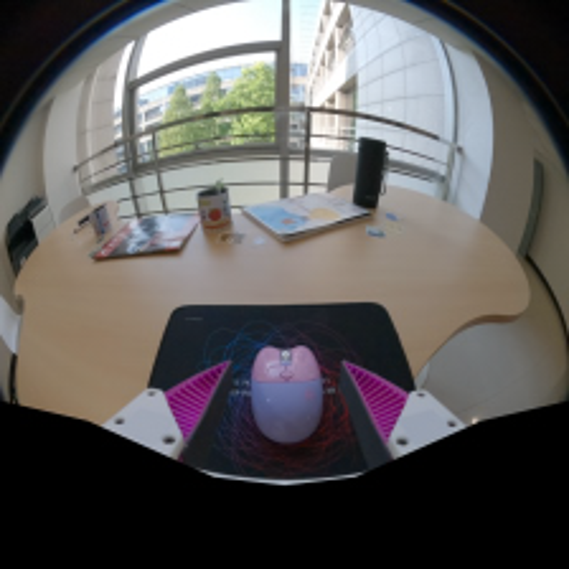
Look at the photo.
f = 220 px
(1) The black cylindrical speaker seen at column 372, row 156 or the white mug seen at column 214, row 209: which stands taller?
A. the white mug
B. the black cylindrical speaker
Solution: B
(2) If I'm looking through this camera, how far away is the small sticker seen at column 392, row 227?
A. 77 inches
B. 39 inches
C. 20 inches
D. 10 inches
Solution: C
